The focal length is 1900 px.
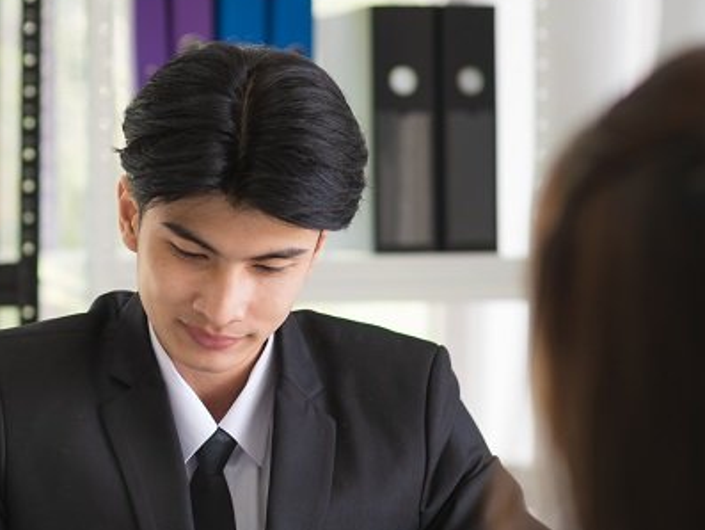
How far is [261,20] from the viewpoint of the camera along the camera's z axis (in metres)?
2.65

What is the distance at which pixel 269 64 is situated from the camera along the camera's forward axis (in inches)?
71.3

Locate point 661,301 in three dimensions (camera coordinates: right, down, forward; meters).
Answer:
(0.11, 0.01, 0.70)

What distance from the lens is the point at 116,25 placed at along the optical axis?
2.88 m

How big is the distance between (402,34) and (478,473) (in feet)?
3.00

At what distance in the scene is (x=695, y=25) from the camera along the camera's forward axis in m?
2.92

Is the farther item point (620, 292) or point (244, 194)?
point (244, 194)

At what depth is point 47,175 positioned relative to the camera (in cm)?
308

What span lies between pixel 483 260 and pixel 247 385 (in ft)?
3.03

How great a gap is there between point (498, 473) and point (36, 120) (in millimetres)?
884

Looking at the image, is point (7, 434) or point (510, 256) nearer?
point (7, 434)

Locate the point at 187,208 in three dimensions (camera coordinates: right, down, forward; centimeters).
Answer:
(-15, -5, 176)

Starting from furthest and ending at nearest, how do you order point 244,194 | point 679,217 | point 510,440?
point 510,440 → point 244,194 → point 679,217

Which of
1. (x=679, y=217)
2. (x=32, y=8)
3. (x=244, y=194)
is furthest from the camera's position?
(x=32, y=8)

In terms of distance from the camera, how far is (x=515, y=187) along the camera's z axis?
301cm

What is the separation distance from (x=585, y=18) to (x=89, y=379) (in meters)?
1.25

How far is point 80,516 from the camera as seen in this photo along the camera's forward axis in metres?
1.82

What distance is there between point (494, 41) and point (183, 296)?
3.54 feet

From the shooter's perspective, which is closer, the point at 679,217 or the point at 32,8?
the point at 679,217

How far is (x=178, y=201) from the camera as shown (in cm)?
176

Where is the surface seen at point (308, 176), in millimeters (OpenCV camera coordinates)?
(-41, -81, 1761)

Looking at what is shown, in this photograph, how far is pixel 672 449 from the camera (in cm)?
70

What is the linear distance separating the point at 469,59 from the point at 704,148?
2.03 meters
